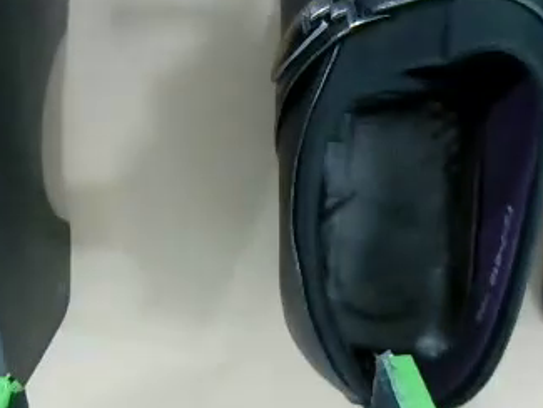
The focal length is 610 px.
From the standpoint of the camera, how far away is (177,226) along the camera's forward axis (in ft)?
0.808

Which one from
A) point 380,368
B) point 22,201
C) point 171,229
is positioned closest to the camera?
point 380,368

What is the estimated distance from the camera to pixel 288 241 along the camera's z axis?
0.173 meters

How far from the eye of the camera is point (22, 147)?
0.190m

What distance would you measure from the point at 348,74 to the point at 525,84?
0.045 m

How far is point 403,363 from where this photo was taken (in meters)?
0.129

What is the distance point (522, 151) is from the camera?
0.498 feet

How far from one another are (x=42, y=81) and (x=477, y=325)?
16.7 cm

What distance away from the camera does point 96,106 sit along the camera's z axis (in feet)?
0.763

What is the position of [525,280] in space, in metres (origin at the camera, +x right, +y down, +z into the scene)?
(0.073, 0.020, 0.162)

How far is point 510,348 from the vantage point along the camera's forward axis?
0.261 m

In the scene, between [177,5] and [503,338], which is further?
[177,5]

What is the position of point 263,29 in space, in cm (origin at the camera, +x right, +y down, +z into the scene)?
(-0.2, -6.7, 22.5)

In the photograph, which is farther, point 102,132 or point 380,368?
point 102,132

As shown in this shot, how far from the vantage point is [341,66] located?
150 mm

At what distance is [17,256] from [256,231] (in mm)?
97

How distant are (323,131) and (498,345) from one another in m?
0.080

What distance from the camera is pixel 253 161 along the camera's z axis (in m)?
0.239

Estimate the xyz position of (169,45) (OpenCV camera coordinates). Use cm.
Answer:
(-3.8, -6.1, 22.6)

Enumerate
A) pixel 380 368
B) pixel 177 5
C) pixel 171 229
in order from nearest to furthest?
1. pixel 380 368
2. pixel 177 5
3. pixel 171 229

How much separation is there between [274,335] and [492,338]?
115mm

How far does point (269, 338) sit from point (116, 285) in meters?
0.071

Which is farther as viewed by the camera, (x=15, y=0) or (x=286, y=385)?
(x=286, y=385)
